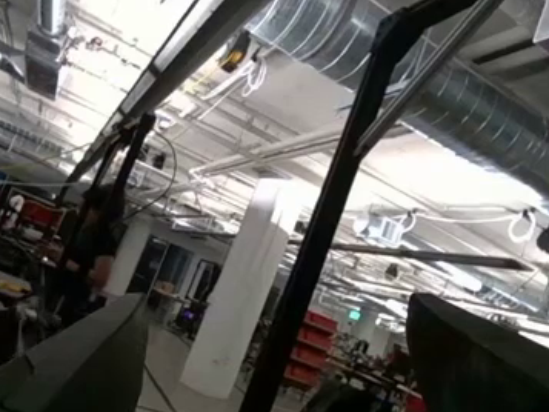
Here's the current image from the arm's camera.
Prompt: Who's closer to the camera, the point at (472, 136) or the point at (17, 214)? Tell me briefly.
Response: the point at (472, 136)

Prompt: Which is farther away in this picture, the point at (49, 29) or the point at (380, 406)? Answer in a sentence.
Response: The more distant is the point at (49, 29).

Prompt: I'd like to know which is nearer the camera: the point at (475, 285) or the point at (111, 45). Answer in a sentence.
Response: The point at (111, 45) is nearer.

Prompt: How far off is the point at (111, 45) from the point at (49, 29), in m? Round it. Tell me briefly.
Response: Estimated: 0.5m.

